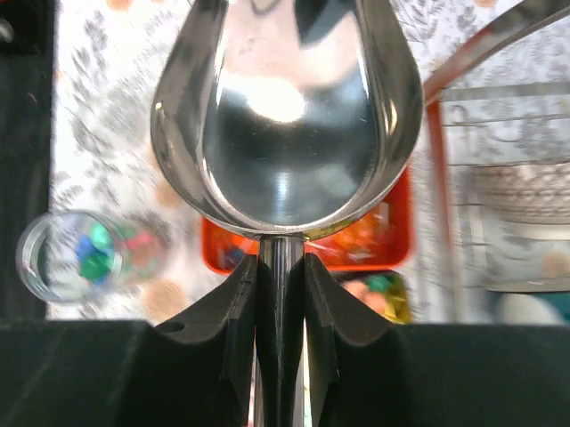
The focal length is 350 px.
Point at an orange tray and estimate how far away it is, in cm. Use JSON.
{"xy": [390, 255], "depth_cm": 34.2}
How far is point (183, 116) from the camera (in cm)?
15.4
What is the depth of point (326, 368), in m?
0.07
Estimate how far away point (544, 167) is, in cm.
24.4
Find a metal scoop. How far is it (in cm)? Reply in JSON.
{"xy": [286, 119], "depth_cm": 16.3}
